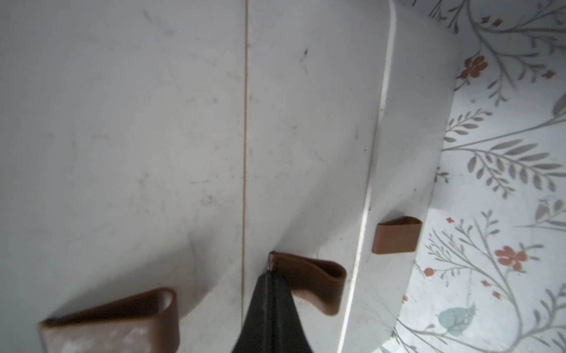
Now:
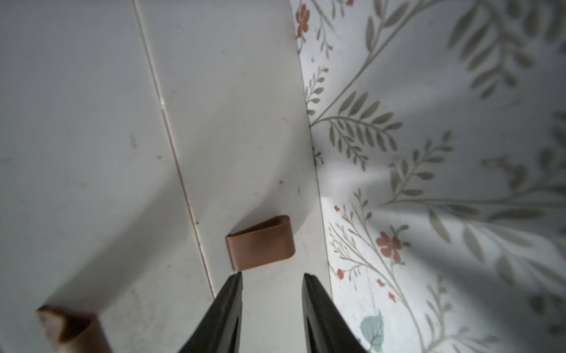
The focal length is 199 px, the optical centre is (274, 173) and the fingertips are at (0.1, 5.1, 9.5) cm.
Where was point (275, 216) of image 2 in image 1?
[404, 216]
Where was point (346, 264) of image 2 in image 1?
[441, 265]
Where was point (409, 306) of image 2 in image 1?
[516, 303]
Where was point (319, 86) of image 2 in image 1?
[471, 123]
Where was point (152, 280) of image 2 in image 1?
[329, 247]
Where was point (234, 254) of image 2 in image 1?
[377, 240]
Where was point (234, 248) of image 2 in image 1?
[380, 235]
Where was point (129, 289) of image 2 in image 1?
[316, 251]
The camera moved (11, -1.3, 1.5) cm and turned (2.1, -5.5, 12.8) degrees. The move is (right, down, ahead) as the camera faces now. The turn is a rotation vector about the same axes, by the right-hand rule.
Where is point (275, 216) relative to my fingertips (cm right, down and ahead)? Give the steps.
Same point in image 1: (404, 216)
Lens distortion: small
Corrected for the turn = (404, 216) rotated by (-2.1, 5.5, -12.8) degrees = (442, 192)
Disparity in x = 442 − 275 = 167 px
Pixels from centre = 442 − 274 = 168 px
Depth = (focal length × move right − pixels from centre × move ahead) ÷ disparity = (199 × 11 − 168 × 1.5) ÷ 167 = (2189 − 252) ÷ 167 = 1937 ÷ 167 = 11.6 cm
Right of the camera = (x − centre x) × depth ÷ focal length = (275 − 274) × 11.6 ÷ 199 = 0.1 cm
Down from the camera = (y − centre y) × depth ÷ focal length = (216 − 173) × 11.6 ÷ 199 = 2.5 cm
Offset = (right, down, depth) − fingertips = (0.1, 2.5, 11.6) − (0.1, 5.1, 9.5) = (0.0, -2.6, 2.1) cm
Would closing now pinch that exact spot? no
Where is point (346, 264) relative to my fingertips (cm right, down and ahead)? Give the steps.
Same point in image 1: (441, 265)
Lens distortion: small
Corrected for the turn = (441, 265) rotated by (-2.1, 5.5, -12.8) degrees = (499, 237)
Disparity in x = 499 − 346 = 153 px
Pixels from centre = 499 − 274 = 225 px
Depth = (focal length × move right − pixels from centre × move ahead) ÷ disparity = (199 × 11 − 225 × 1.5) ÷ 153 = (2189 − 337.5) ÷ 153 = 1851.5 ÷ 153 = 12.1 cm
Right of the camera ≈ 4.4 cm
Down from the camera ≈ 5.2 cm
Offset = (right, down, depth) − fingertips = (4.4, 5.2, 12.1) − (0.1, 5.1, 9.5) = (4.3, 0.1, 2.6) cm
Would closing now pinch that exact spot? no
